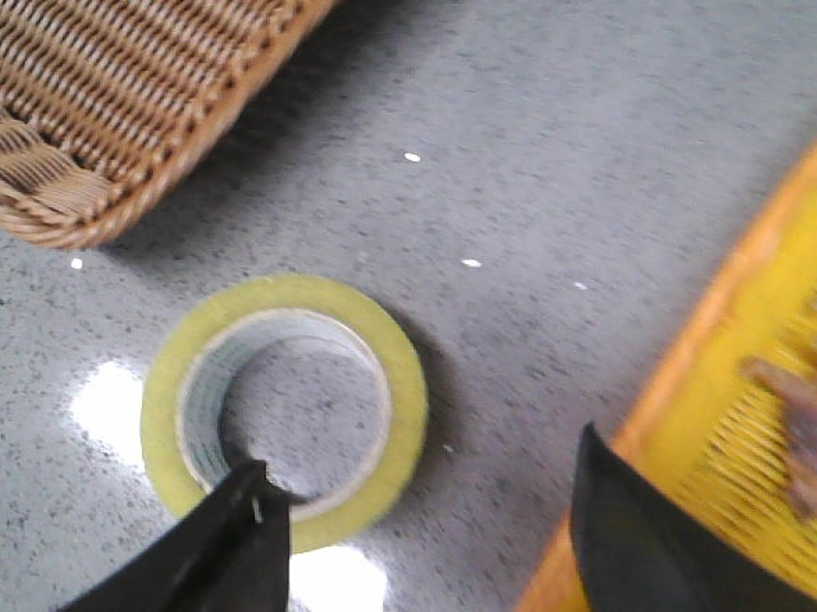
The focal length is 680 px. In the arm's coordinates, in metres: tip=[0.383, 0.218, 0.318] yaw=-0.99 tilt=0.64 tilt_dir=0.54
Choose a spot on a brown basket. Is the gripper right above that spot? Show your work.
Brown basket: at (103, 98)
Going straight down, the gripper lands at: (417, 510)
Offset right in the image: about -0.144 m
Offset up in the image: about 0.189 m
Image right, in the arm's axes = (cos(yaw), sin(yaw)) = (cos(-0.99), sin(-0.99)) = (0.549, -0.836)
Image up, in the arm's axes = (-sin(yaw), cos(yaw)) = (0.836, 0.549)
Move = offset right * image right + offset up * image up = -0.144 * (0.549, -0.836) + 0.189 * (0.836, 0.549) = (0.079, 0.224) m
Goal = tip + move = (0.383, 0.218) + (0.079, 0.224) = (0.462, 0.442) m
Length of the move = sqrt(0.079^2 + 0.224^2) = 0.238 m
Lined up (within 0.02 m)? 0.238 >= 0.02, so no
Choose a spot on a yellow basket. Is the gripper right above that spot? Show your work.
Yellow basket: at (703, 434)
Going straight down, the gripper lands at: (417, 510)
Offset right in the image: about 0.121 m
Offset up in the image: about 0.029 m
Image right, in the arm's axes = (cos(yaw), sin(yaw)) = (cos(-0.99), sin(-0.99)) = (0.549, -0.836)
Image up, in the arm's axes = (-sin(yaw), cos(yaw)) = (0.836, 0.549)
Move = offset right * image right + offset up * image up = 0.121 * (0.549, -0.836) + 0.029 * (0.836, 0.549) = (0.091, -0.085) m
Goal = tip + move = (0.383, 0.218) + (0.091, -0.085) = (0.474, 0.133) m
Length of the move = sqrt(0.091^2 + (-0.085)^2) = 0.125 m
Lined up (within 0.02 m)? 0.125 >= 0.02, so no
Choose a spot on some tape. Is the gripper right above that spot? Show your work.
Tape: at (265, 312)
Going straight down, the gripper lands at: (417, 510)
Offset right in the image: about -0.060 m
Offset up in the image: about 0.076 m
Image right, in the arm's axes = (cos(yaw), sin(yaw)) = (cos(-0.99), sin(-0.99)) = (0.549, -0.836)
Image up, in the arm's axes = (-sin(yaw), cos(yaw)) = (0.836, 0.549)
Move = offset right * image right + offset up * image up = -0.060 * (0.549, -0.836) + 0.076 * (0.836, 0.549) = (0.031, 0.092) m
Goal = tip + move = (0.383, 0.218) + (0.031, 0.092) = (0.414, 0.310) m
Length of the move = sqrt(0.031^2 + 0.092^2) = 0.097 m
Lined up (within 0.02 m)? 0.097 >= 0.02, so no
